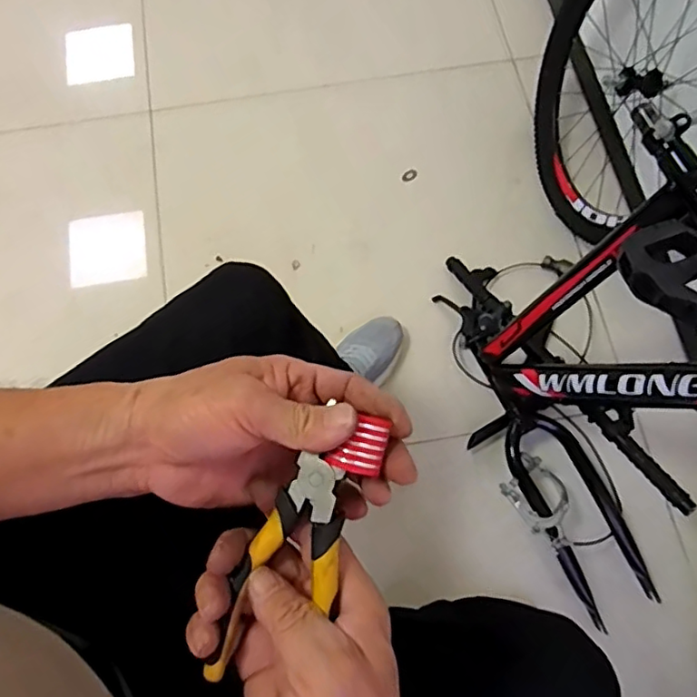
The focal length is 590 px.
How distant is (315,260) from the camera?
114.3 cm

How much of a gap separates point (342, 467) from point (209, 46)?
5.482 ft

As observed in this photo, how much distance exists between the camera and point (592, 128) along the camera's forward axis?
3.609 feet

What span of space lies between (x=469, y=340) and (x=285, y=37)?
42.80 inches

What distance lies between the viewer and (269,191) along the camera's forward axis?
3.893 ft

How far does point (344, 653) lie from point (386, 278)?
908 mm

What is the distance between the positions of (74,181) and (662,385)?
1124mm

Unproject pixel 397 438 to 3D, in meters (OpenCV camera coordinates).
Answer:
(0.027, 0.050, 0.328)

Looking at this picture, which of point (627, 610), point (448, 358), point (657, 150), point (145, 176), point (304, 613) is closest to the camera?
point (304, 613)

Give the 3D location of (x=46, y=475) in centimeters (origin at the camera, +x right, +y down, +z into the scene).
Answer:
(-15.9, 6.7, 30.9)

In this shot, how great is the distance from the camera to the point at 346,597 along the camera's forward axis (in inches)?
12.15

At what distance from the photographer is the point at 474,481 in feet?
3.30

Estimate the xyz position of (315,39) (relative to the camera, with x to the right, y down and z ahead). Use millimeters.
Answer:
(-89, -820, 1574)

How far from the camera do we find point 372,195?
117.6cm

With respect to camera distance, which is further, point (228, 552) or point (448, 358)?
point (448, 358)

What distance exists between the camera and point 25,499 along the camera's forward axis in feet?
1.02

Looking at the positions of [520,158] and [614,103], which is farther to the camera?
[520,158]

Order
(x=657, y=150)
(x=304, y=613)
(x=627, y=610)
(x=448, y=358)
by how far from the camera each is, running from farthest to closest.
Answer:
1. (x=448, y=358)
2. (x=627, y=610)
3. (x=657, y=150)
4. (x=304, y=613)

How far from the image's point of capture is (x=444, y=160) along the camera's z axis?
1.22 m

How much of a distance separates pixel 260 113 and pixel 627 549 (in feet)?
3.44

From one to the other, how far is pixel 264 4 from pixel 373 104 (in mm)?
663

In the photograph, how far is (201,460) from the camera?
0.31 m

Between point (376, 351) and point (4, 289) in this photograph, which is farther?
point (4, 289)
